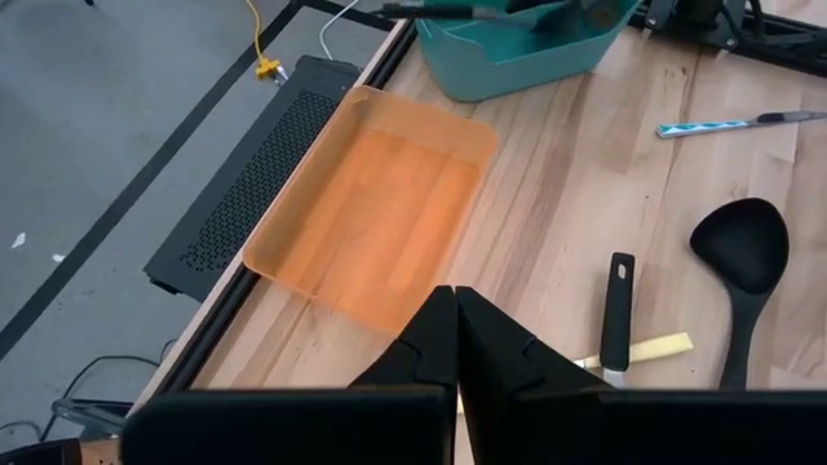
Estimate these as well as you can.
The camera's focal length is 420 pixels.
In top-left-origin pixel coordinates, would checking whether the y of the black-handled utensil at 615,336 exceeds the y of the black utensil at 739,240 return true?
yes

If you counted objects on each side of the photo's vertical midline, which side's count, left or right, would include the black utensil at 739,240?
right

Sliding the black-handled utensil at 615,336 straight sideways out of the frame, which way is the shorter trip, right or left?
right

